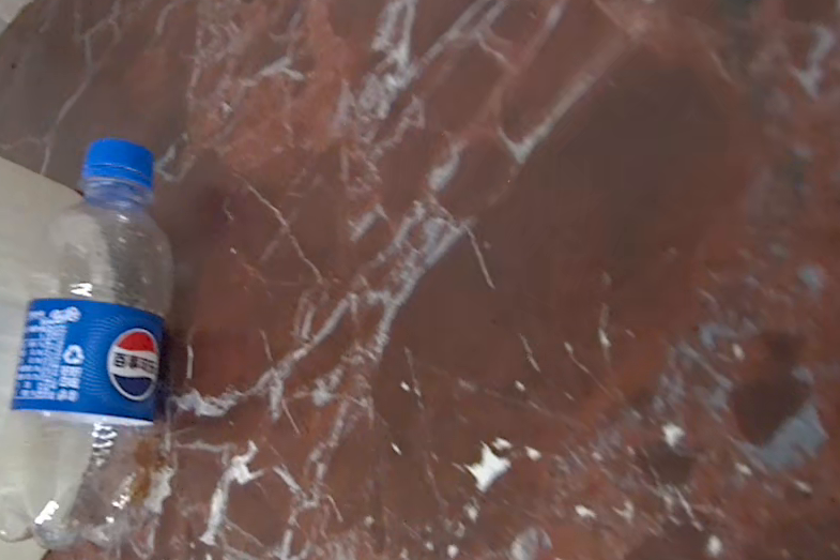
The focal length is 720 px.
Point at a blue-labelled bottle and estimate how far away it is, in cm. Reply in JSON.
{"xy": [82, 412], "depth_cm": 27.5}
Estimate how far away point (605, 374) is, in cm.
19.3
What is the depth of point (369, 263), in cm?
25.7
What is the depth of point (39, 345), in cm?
28.5
